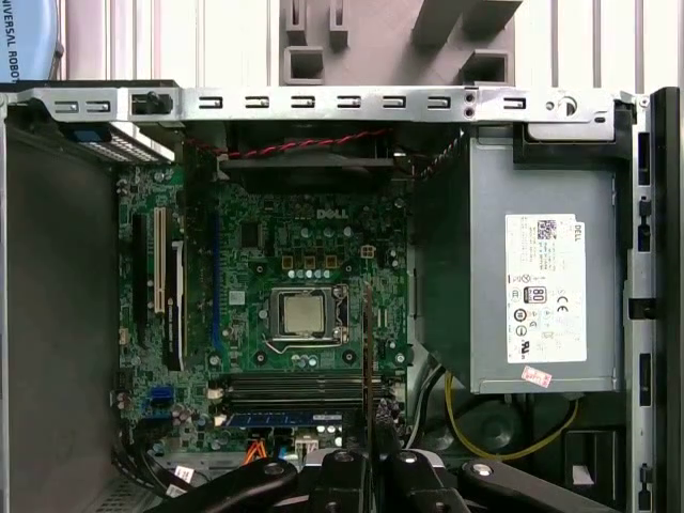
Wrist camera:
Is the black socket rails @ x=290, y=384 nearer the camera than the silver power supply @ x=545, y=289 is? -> No.
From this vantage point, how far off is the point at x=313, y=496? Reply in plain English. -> The point at x=313, y=496 sits about 9.1 cm away.
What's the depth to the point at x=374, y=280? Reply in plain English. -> 36.0 cm, roughly.
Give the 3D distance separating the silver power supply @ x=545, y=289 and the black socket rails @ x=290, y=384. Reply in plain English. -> About 21.9 cm apart.
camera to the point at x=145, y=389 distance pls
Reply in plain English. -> It's about 35.3 cm away.
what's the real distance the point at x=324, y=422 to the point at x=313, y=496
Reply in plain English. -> It comes to 26.5 cm.
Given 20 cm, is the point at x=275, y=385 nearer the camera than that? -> No.
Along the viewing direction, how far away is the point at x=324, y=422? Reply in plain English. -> Roughly 34.4 cm from the viewpoint.
